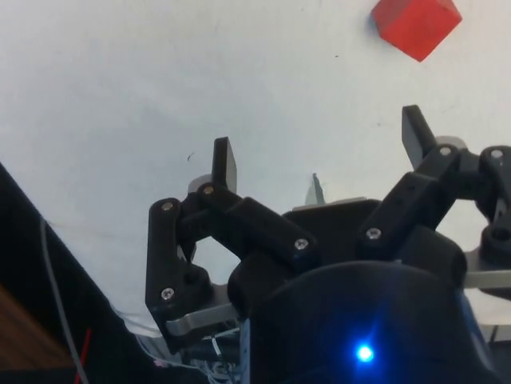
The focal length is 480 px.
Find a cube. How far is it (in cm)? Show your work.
Pixel: (416, 24)
Edges: (378, 30), (451, 30)
Size in pixels = 451 - 378 = 73 px
True size ≈ 6.0 cm
Distance = focal length × true size / size in pixels = 480 × 6.0 / 73 = 39.5 cm
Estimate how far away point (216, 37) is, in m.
0.474
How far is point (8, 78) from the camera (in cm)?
51.2
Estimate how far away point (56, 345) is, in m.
1.048
